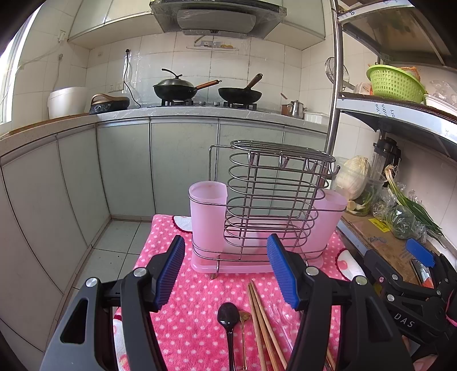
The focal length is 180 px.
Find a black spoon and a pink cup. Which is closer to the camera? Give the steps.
Black spoon: at (227, 313), depth ≈ 22.9 cm
Pink cup: at (208, 218), depth ≈ 26.0 cm
Comparison: 22.9 < 26.0
Answer: black spoon
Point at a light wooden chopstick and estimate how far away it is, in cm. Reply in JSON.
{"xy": [257, 298], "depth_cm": 26.7}
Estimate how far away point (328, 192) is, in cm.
28.8
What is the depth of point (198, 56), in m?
1.16
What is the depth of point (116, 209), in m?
1.09
